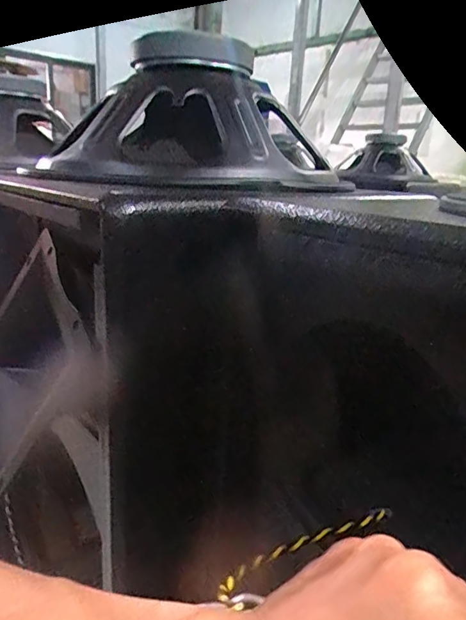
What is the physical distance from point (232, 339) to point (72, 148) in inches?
10.66

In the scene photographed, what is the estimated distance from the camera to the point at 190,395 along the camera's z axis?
38.1 centimetres

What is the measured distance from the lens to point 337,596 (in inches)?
6.25

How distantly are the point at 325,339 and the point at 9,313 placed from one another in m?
0.315

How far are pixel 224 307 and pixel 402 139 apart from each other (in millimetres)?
1481

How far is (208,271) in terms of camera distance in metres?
0.359

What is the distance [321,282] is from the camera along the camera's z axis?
375 mm

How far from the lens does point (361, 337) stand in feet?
1.269

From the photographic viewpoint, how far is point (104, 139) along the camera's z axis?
482mm

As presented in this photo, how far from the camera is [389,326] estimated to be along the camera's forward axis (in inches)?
15.14

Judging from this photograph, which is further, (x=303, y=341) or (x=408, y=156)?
(x=408, y=156)

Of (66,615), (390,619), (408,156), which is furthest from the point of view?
(408,156)

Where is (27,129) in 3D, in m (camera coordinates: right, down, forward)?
(-0.412, -0.362, 0.976)

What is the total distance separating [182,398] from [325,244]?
0.527ft

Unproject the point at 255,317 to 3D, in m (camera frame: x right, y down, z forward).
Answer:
(0.017, 0.006, 0.375)

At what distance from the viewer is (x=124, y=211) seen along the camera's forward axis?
321 millimetres

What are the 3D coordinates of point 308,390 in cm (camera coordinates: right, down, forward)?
(6.1, 6.5, 39.3)

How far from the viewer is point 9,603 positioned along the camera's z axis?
200mm

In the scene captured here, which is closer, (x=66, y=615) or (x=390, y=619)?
(x=390, y=619)

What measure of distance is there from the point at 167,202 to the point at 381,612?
268mm

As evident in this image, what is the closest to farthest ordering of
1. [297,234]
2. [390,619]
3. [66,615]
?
1. [390,619]
2. [66,615]
3. [297,234]

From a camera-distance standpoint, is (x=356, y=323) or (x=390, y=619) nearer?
(x=390, y=619)

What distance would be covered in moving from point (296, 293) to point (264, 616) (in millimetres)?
241
